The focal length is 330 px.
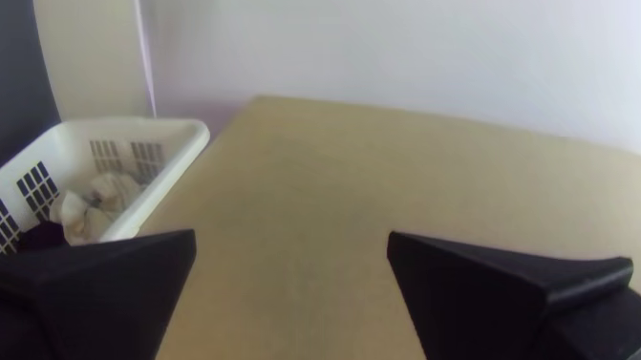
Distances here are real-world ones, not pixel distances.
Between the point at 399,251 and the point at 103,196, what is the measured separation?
46.3cm

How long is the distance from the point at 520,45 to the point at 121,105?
1.069m

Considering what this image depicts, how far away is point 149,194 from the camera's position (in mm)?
333

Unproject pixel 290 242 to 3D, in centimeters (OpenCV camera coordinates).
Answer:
(-2.8, 6.0, 31.2)

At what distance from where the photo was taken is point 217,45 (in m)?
0.679

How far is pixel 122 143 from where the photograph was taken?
1.716 ft

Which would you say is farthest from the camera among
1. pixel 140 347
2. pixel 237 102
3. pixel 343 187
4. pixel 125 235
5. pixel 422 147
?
pixel 237 102

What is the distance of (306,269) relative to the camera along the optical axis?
28.5 centimetres

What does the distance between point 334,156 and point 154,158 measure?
0.317 m

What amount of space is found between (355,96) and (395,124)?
19.0 centimetres

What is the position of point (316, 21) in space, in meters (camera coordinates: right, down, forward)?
(-0.003, -0.315, 0.605)

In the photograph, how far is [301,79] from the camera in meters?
0.687

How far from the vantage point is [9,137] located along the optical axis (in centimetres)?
76.1

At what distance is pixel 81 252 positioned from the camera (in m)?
0.059

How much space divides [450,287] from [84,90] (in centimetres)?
118.4

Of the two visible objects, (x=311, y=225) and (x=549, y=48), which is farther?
(x=549, y=48)

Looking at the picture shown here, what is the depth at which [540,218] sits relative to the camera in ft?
1.111

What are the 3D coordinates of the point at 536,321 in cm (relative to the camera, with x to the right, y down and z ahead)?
(4.0, 2.6, 4.7)

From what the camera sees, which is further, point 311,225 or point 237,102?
point 237,102

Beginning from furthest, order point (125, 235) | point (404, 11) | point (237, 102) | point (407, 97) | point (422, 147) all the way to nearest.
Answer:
point (237, 102) → point (407, 97) → point (404, 11) → point (422, 147) → point (125, 235)

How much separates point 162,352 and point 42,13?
1198 mm

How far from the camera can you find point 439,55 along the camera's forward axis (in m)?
0.589

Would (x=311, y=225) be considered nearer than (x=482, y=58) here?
Yes
